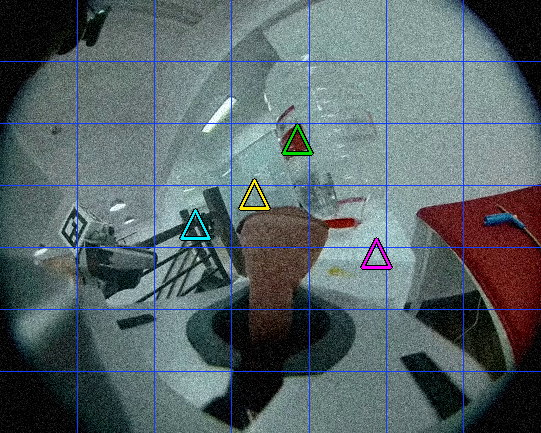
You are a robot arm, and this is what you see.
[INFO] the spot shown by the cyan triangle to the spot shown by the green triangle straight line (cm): 127
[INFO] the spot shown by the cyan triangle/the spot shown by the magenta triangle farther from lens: spot shown by the cyan triangle
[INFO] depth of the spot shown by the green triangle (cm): 24
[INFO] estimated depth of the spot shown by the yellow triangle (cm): 351
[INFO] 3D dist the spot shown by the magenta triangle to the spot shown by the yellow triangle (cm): 347
